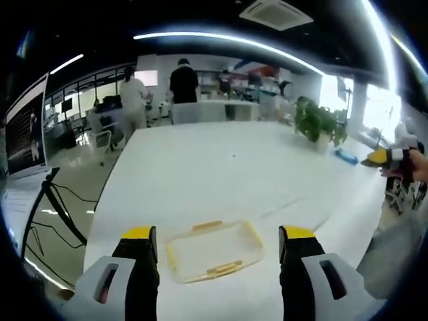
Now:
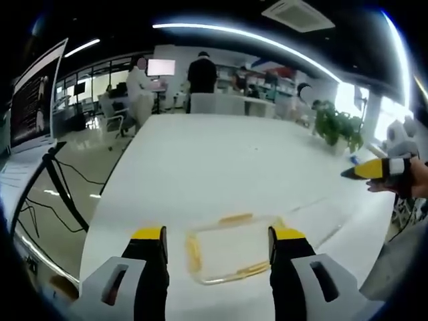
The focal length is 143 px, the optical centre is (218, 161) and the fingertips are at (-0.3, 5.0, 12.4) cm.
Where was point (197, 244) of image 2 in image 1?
[172, 250]
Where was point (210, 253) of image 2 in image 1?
[185, 256]
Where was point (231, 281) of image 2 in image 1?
[203, 281]
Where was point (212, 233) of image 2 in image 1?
[187, 240]
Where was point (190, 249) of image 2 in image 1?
[168, 253]
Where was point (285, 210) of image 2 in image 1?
[263, 212]
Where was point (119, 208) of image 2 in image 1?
[112, 221]
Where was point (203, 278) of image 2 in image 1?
[180, 279]
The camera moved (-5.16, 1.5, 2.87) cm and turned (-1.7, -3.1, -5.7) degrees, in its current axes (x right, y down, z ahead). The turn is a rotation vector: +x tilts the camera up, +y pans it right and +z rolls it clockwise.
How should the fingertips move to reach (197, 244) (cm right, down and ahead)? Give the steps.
Match in image 1: (172, 250)
Lens distortion: too large to triangulate
Depth ≈ 20.6 cm
Right of the camera ≈ -3.5 cm
Down from the camera ≈ 13.9 cm
From the fingertips = (right, down, depth) − fingertips = (-3.5, 13.9, 20.6) − (-0.3, 5.0, 12.4) = (-3.2, 8.9, 8.2) cm
Would the fingertips close on that exact spot? no
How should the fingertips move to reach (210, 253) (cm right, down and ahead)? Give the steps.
Match in image 1: (185, 256)
Lens distortion: too large to triangulate
Depth ≈ 19.5 cm
Right of the camera ≈ -1.3 cm
Down from the camera ≈ 14.7 cm
From the fingertips = (right, down, depth) − fingertips = (-1.3, 14.7, 19.5) − (-0.3, 5.0, 12.4) = (-1.0, 9.7, 7.1) cm
Would the fingertips close on that exact spot? no
